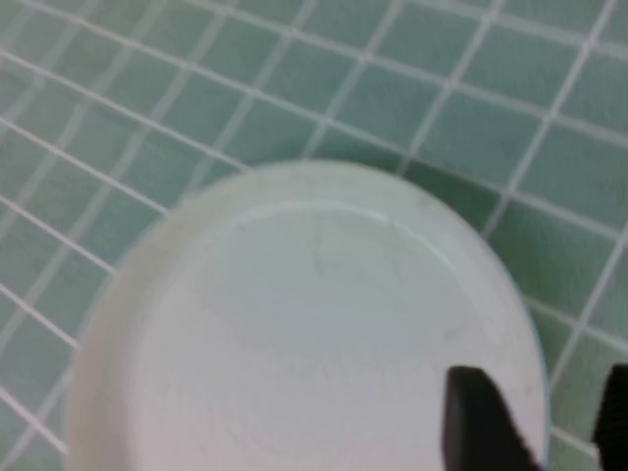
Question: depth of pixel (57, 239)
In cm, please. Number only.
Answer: 33.5

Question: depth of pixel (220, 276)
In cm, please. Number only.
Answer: 29.6

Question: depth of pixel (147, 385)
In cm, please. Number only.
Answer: 28.8

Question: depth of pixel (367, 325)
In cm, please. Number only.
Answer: 26.5

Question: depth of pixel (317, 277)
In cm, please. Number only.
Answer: 28.0

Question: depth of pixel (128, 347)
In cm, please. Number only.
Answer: 29.6

